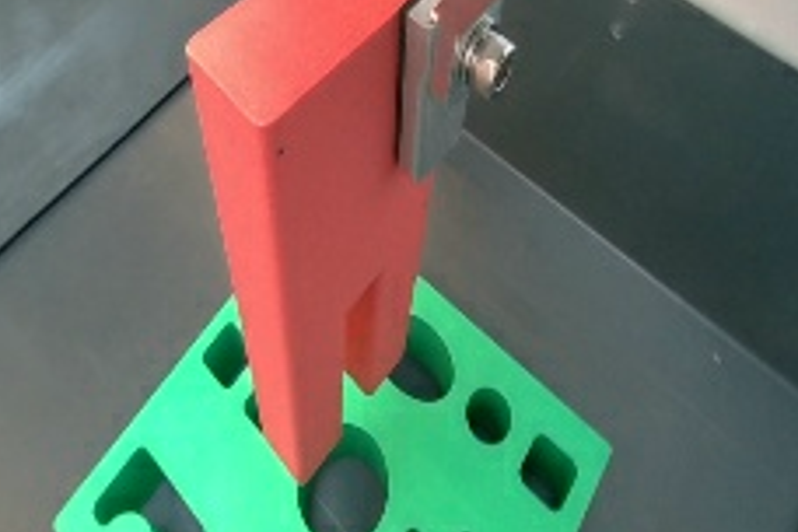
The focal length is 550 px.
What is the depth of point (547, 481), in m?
0.339
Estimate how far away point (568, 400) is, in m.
0.376
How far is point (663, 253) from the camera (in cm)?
40.3
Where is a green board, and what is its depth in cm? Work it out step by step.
Position in the image: (491, 474)
Opposite edges: (96, 472), (603, 472)
Apparent size = 603 - 96 = 507 px
Physical size ~ 29.4 cm
Distance = focal length * physical size / apparent size = 550 * 29.4 / 507 = 31.9 cm
